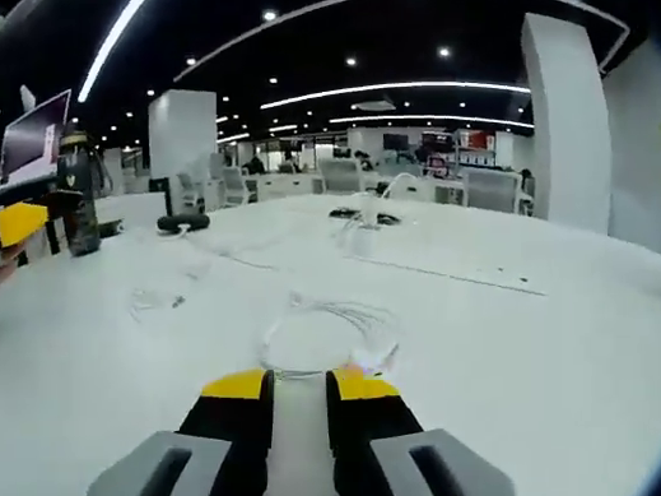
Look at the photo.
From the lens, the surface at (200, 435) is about 6 centimeters away.
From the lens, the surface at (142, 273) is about 27 centimeters away.
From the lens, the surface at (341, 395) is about 9 centimeters away.
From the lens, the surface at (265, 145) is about 510 centimeters away.
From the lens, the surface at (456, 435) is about 9 centimeters away.
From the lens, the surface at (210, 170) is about 364 centimeters away.
